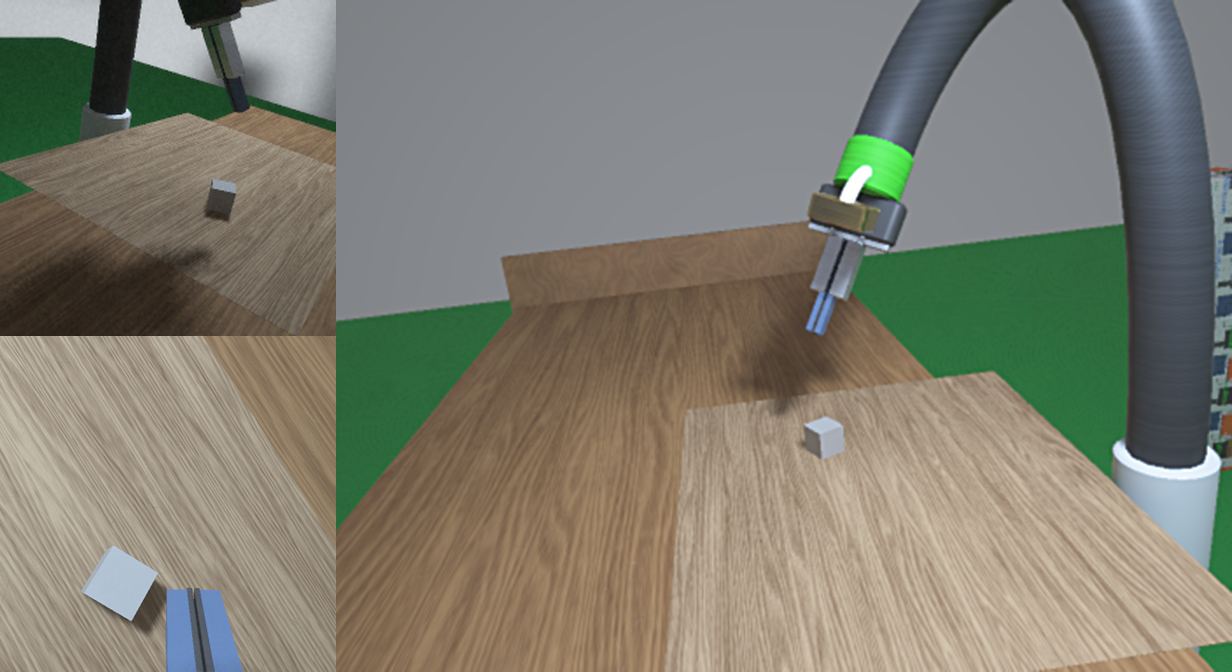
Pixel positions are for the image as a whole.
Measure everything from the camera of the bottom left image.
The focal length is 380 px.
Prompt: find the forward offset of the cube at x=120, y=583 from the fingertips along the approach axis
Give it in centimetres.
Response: roughly 9.0cm

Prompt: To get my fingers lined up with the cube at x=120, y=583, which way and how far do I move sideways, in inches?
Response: 1.3in left

